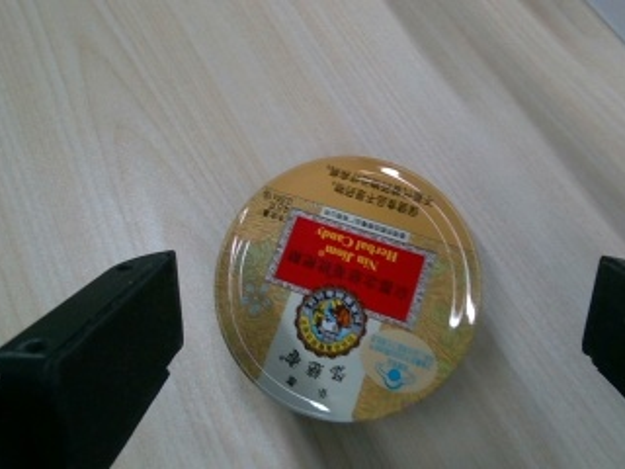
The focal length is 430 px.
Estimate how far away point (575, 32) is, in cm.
15.2
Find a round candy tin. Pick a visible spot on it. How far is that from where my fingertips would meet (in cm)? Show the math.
Where the fingertips would meet: at (372, 259), depth ≈ 11.2 cm
Round candy tin: at (350, 268), depth ≈ 11.2 cm
Forward = object depth - fingertip depth = 11.2 - 11.2 = 0.0 cm
Right of the fingertips ≈ -0.6 cm
Down from the fingertips ≈ 0.3 cm
Straight-line distance = √(forward² + right² + down²) = √(0.0² + (-0.6)² + 0.3²) = 0.7 cm
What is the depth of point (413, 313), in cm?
10.8
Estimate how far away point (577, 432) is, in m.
0.119
